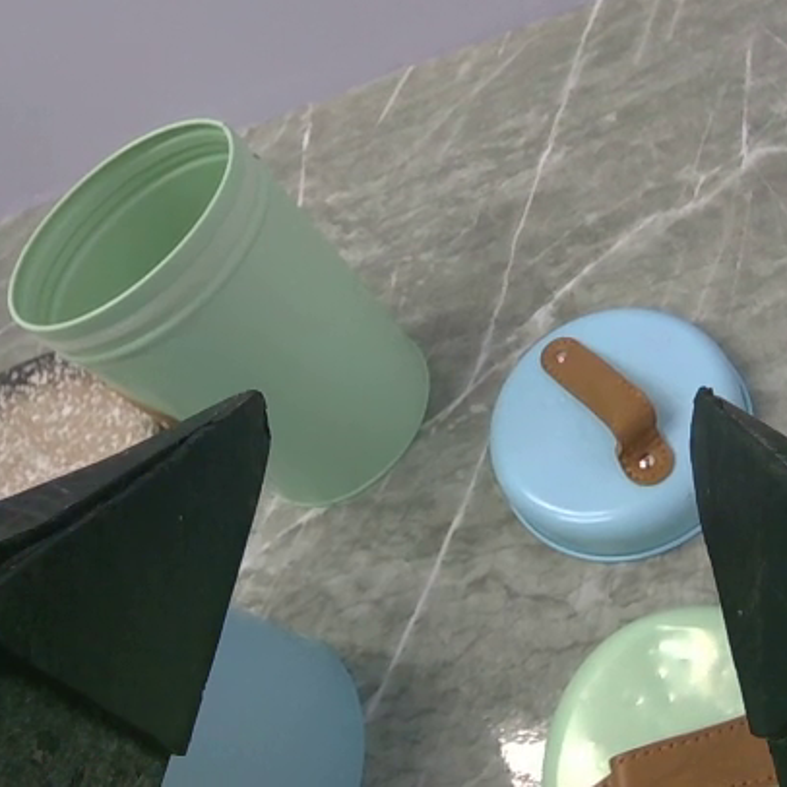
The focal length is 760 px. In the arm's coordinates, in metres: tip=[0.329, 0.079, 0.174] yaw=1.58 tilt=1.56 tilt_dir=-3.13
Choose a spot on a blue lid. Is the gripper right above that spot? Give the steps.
Blue lid: at (570, 495)
Where the gripper would land: (671, 626)
Error right in the picture ≈ -0.032 m
Error up in the picture ≈ 0.053 m
Picture right, in the arm's axes = (cos(yaw), sin(yaw)) = (cos(1.58), sin(1.58)) = (-0.009, 1.000)
Picture up, in the arm's axes = (-sin(yaw), cos(yaw)) = (-1.000, -0.009)
Move = error right × picture right + error up × picture up = -0.032 × (-0.009, 1.000) + 0.053 × (-1.000, -0.009) = (-0.053, -0.032) m
Target = tip + move = (0.329, 0.079) + (-0.053, -0.032) = (0.276, 0.047) m
Length of the move = √((-0.053)² + (-0.032)²) = 0.062 m
Lined up (within 0.02 m)? 0.062 ≥ 0.02, so no
